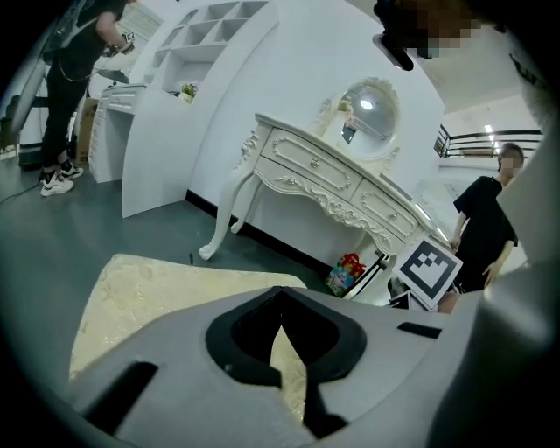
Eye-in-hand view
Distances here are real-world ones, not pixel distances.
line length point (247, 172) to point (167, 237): 0.62 meters
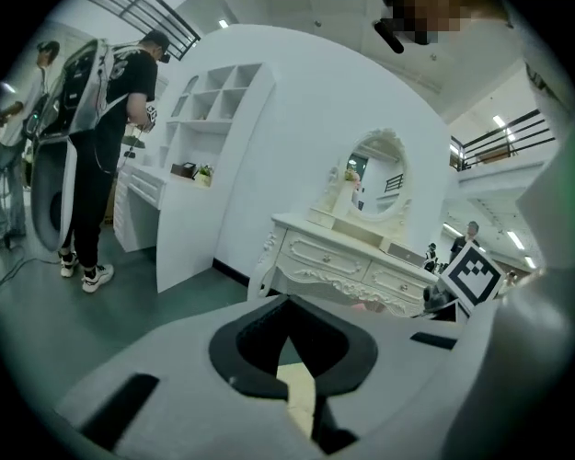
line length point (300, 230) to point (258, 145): 0.89 meters
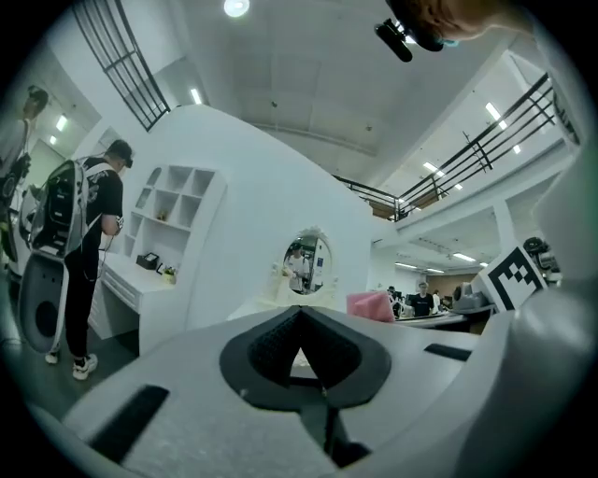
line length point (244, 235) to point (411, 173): 6.12 meters
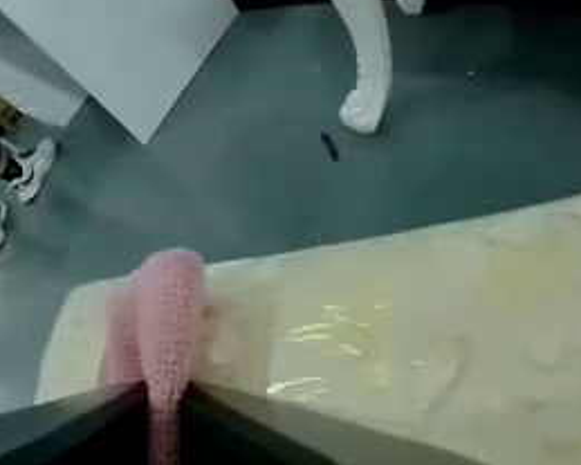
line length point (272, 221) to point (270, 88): 0.37 meters
